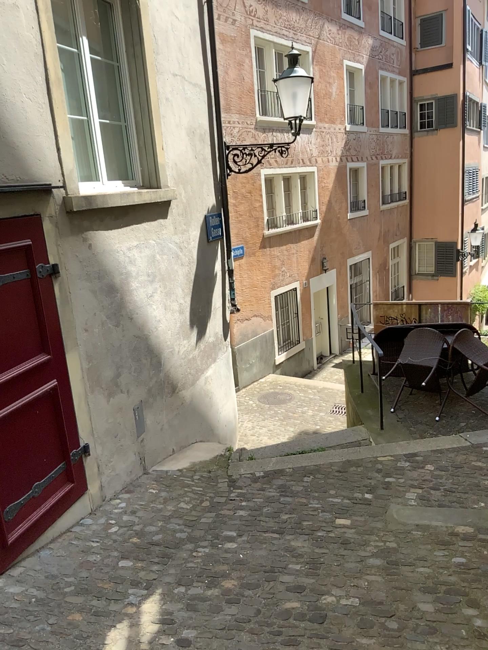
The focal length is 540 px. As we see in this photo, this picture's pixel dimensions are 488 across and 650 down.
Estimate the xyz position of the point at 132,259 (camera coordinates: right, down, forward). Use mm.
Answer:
(-947, -538, 4547)

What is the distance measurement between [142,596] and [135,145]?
3559mm

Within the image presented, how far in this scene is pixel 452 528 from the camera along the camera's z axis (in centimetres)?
346

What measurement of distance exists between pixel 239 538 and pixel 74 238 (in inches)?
90.5

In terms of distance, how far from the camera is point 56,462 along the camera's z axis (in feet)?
11.6

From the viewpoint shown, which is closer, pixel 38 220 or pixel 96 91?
pixel 38 220

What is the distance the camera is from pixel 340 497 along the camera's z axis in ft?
13.4

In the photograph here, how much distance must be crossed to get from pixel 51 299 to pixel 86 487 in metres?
1.40

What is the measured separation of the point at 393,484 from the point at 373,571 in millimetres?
1376

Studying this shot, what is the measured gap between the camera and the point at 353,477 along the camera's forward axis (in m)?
4.50

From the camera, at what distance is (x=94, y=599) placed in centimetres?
283

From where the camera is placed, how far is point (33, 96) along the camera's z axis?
3.35m

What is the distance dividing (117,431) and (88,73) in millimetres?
2838

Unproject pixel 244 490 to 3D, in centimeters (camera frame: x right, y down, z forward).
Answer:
(-1, 134, 434)

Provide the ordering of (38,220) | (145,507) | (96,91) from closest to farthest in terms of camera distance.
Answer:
1. (38,220)
2. (145,507)
3. (96,91)

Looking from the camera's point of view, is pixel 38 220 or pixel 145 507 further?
pixel 145 507

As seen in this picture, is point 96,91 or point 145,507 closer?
point 145,507

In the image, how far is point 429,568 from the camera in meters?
2.98

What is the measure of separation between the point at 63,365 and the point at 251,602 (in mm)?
1885

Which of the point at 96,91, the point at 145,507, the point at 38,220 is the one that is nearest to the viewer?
the point at 38,220

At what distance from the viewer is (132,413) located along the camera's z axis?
4660mm

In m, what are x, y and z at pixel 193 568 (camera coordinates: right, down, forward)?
(-0.30, 1.42, 3.12)

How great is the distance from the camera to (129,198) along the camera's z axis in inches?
172
